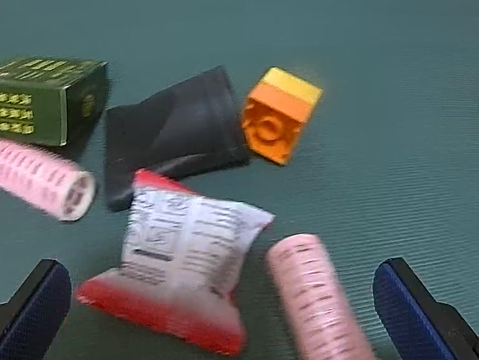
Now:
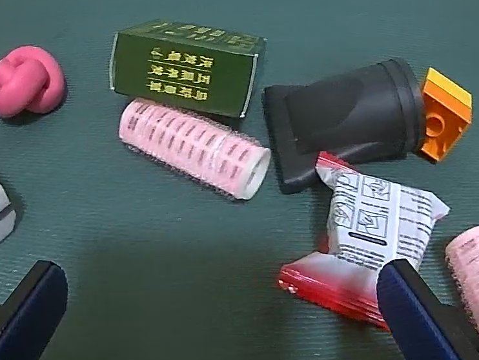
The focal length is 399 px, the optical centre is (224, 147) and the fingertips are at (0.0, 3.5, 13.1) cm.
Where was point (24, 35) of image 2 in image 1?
out of view
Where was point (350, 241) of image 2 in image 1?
[133, 258]
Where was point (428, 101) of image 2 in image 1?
[256, 106]
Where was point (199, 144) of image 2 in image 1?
[27, 173]
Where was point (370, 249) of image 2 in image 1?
[153, 265]
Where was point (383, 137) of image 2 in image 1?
[201, 148]
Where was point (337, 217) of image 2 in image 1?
[126, 235]
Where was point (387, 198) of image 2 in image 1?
[183, 213]
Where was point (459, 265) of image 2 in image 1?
[277, 276]
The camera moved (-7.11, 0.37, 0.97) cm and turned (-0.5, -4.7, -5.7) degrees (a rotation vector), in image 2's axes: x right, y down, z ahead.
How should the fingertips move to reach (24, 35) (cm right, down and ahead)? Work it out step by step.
Same point in image 1: out of view, so can't triangulate
Estimated depth ≈ 26.5 cm
Right of the camera ≈ -15.1 cm
Down from the camera ≈ -8.5 cm
Offset = (right, down, depth) - fingertips = (-15.1, -8.5, 26.5) - (0.0, 3.5, 13.1) = (-15.1, -12.0, 13.4) cm
If I closed now, would that point be between the fingertips? no
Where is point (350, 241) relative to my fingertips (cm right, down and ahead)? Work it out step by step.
Same point in image 1: (133, 258)
Lens distortion: small
Without the rotation = (133, 258) rotated by (0.5, 4.7, 5.7) degrees = (157, 245)
Parallax in x = 157 - 350 = -193 px
Pixels from centre = 157 - 224 = -67 px
Depth = (focal length × move right - pixels from centre × move ahead) / parallax = (399 × (-7.11) - (-67) × 0.97) / (-193) = (-2836.89 - (-64.99)) / (-193) = -2771.9 / (-193) = 14.4 cm
Right of the camera ≈ 4.8 cm
Down from the camera ≈ 3.6 cm
Offset = (right, down, depth) - fingertips = (4.8, 3.6, 14.4) - (0.0, 3.5, 13.1) = (4.8, 0.1, 1.3) cm
If I closed now, would that point be between the fingertips? maybe
